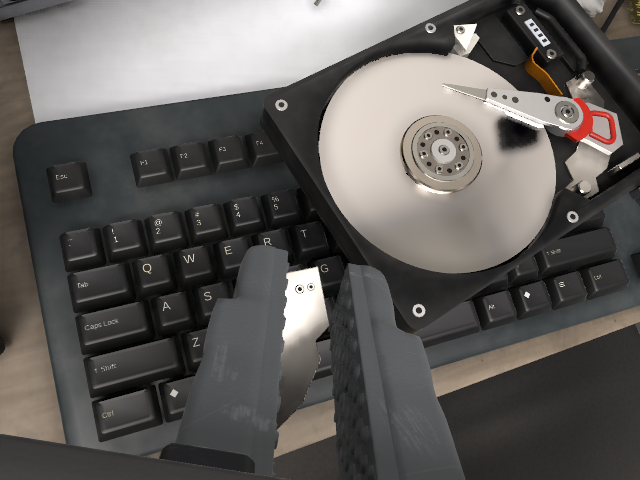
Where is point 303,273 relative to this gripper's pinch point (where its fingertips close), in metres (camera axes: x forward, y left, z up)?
(0.003, 0.002, 0.004)

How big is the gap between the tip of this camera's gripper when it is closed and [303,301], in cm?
0.4

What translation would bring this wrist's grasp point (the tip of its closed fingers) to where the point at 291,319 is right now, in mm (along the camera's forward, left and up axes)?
(0, 5, -8)

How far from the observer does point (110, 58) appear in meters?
0.314

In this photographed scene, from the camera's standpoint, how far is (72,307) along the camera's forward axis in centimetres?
26.2

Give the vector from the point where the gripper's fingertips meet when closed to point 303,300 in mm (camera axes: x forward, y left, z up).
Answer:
(2, 2, -3)

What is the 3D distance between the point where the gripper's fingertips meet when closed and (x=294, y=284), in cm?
0.4

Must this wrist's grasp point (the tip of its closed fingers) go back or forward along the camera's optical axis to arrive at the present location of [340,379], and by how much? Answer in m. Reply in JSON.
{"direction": "back", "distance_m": 0.029}

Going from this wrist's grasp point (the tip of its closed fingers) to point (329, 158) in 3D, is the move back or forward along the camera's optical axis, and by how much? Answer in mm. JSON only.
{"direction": "forward", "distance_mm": 66}

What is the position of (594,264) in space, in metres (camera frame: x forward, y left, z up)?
(0.326, -0.153, -0.014)

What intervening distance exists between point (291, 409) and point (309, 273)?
35 millimetres

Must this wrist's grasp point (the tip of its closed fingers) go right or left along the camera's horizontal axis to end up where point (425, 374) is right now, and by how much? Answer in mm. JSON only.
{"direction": "right", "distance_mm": 23}

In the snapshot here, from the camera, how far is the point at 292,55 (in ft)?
1.111

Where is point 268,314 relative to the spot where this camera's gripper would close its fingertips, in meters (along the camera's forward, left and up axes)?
(-0.035, 0.008, -0.002)

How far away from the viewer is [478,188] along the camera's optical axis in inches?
8.78

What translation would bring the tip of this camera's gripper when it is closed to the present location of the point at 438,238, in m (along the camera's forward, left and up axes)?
(0.062, -0.046, 0.013)

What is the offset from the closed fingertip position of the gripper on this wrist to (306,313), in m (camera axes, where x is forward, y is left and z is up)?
(0.001, 0.001, -0.007)

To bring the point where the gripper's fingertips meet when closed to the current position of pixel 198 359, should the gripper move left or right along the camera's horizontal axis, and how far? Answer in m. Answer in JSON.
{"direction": "left", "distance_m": 0.052}
